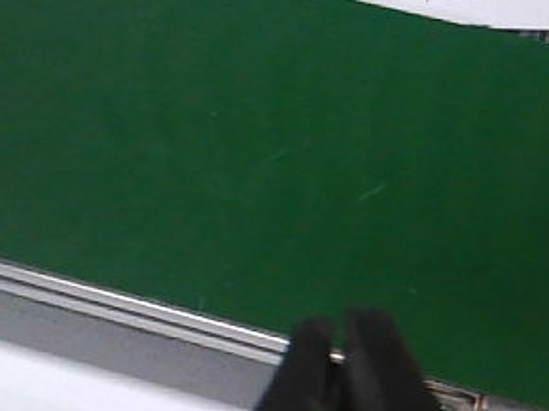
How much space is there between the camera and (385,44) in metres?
0.356

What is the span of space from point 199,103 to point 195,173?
3.1cm

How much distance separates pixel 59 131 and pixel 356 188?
0.355 ft

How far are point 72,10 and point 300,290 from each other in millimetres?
151

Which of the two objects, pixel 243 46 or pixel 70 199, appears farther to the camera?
pixel 243 46

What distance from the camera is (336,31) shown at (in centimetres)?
36.0

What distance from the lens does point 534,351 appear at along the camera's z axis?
289 millimetres

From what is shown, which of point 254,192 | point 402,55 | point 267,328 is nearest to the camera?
point 267,328

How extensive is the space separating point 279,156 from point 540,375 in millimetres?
115

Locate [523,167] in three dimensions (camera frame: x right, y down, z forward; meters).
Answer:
(0.088, -0.013, 0.325)

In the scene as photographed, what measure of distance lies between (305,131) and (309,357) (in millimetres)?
237

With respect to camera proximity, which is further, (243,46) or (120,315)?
(243,46)

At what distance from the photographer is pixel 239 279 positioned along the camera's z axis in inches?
12.02

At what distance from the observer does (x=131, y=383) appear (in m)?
0.362

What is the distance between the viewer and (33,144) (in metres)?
0.335

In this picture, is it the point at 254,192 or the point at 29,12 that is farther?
the point at 29,12

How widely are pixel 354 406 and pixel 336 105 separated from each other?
255mm

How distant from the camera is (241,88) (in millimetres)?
347

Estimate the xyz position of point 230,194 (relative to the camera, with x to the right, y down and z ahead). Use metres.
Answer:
(-0.015, -0.004, 0.322)

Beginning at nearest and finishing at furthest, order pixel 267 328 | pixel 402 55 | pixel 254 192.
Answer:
pixel 267 328
pixel 254 192
pixel 402 55

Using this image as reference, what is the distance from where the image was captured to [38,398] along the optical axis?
36.0 cm

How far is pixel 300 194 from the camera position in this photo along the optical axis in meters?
0.321

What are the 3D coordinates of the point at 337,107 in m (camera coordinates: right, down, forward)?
(0.023, -0.036, 0.341)
